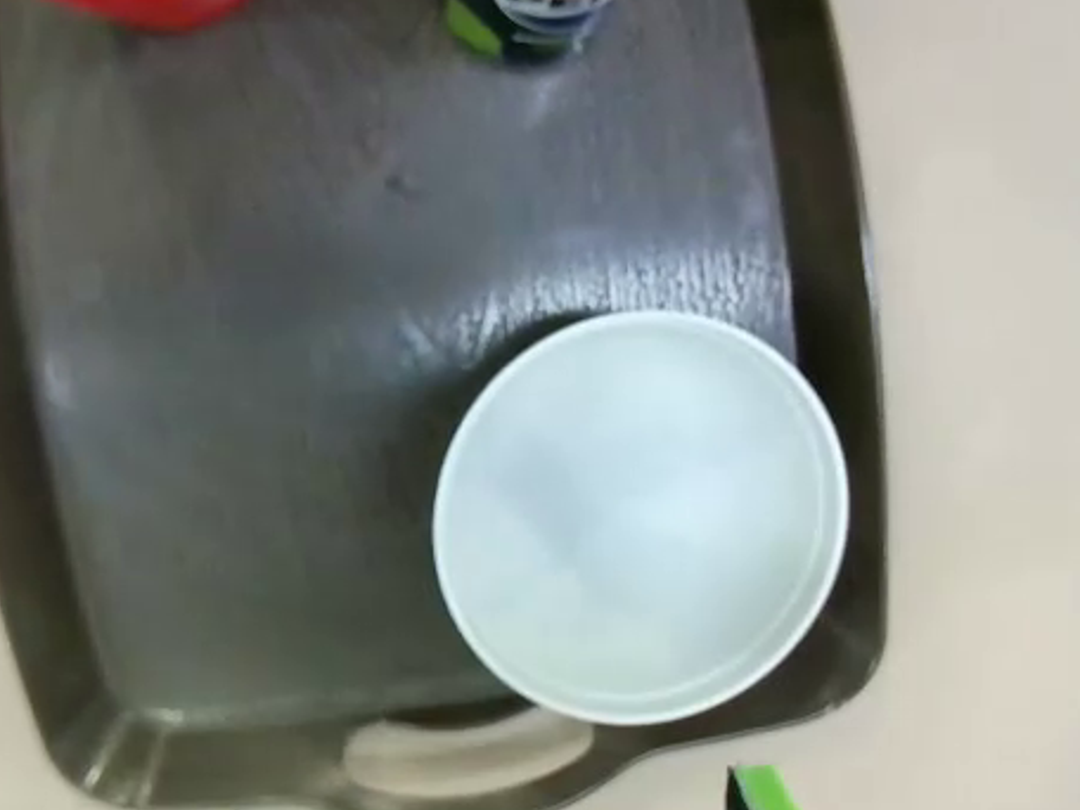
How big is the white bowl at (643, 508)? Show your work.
Actual size: about 13.4 cm
Edges: (640, 313), (640, 723)
Size in the image = 723 - 313 = 410 px
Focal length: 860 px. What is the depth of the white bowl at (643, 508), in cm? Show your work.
Depth = focal length * actual size / size in the image = 860 * 13.4 / 410 = 28.1 cm
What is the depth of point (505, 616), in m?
0.276
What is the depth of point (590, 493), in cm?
27.4
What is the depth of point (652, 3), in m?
0.246
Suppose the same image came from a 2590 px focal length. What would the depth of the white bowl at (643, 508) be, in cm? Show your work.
Depth = focal length * actual size / size in the image = 2590 * 13.4 / 410 = 84.6 cm
